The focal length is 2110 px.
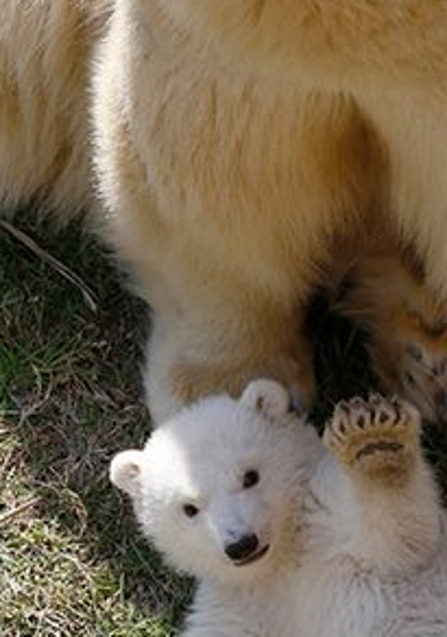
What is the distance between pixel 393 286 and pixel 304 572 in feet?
2.39

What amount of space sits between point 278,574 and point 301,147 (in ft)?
2.71

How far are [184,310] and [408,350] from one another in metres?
0.49

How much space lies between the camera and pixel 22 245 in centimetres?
499

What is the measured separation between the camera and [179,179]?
4136mm

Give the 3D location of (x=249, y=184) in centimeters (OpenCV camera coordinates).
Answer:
(5, -26, 407)

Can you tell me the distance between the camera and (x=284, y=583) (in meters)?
4.08

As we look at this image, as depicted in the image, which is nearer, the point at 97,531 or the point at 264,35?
the point at 264,35

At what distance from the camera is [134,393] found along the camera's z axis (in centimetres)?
478

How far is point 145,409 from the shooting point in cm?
476

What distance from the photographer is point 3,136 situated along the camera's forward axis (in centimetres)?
490

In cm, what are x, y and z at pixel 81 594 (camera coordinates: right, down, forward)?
(-30, 59, 453)

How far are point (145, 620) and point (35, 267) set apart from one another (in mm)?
951

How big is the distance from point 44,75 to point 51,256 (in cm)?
44

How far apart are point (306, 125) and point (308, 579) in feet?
2.83

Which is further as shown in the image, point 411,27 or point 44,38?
point 44,38

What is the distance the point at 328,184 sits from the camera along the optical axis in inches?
162

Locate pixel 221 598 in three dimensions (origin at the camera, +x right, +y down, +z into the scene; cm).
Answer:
(0, 56, 420)

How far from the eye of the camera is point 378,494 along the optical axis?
3870mm

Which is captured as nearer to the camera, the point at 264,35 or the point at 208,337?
the point at 264,35

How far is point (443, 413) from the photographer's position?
176 inches
